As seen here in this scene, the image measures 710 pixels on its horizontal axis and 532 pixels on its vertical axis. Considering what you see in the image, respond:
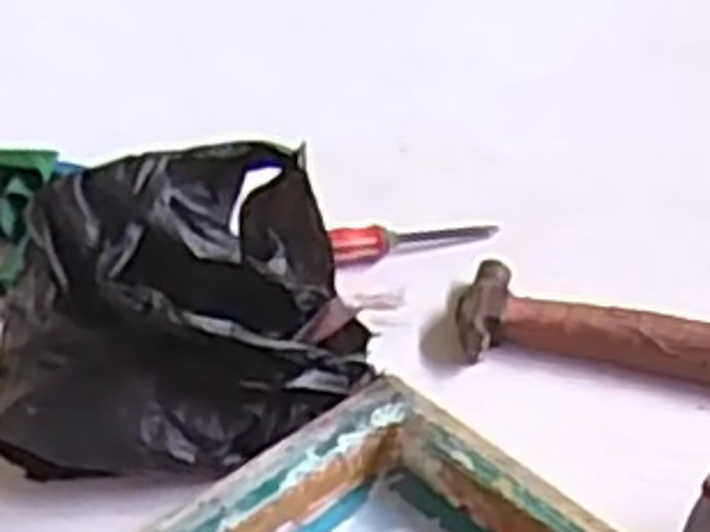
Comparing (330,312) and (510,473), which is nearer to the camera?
(510,473)

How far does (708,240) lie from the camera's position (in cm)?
91.8

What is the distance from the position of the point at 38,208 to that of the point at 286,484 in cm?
19.7

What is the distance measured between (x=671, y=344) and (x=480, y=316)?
11.5cm

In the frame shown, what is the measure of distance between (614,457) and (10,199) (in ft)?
1.35

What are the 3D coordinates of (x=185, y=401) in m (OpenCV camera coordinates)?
(-0.087, 0.070, 0.677)

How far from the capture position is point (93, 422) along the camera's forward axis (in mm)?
672

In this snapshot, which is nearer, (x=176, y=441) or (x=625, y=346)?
(x=176, y=441)

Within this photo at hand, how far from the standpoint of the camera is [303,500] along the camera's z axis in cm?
67.1

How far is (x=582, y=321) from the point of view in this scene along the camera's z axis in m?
0.77

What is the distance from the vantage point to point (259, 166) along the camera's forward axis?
2.358 ft

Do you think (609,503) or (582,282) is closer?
(609,503)

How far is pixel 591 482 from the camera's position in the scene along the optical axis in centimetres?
72.1

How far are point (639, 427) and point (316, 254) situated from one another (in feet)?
0.69

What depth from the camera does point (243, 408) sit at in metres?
0.68

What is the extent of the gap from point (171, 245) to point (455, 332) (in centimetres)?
18.7

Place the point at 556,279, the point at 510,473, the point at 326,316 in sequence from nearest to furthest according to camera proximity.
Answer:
the point at 510,473, the point at 326,316, the point at 556,279

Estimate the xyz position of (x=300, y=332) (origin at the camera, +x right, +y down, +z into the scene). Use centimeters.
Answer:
(-3.0, 3.7, 73.0)

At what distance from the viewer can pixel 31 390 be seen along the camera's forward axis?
0.68m

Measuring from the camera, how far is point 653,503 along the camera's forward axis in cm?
71.1

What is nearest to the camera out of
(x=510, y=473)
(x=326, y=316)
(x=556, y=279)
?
(x=510, y=473)

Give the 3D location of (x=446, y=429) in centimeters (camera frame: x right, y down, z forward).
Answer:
(4.8, 8.6, 67.9)
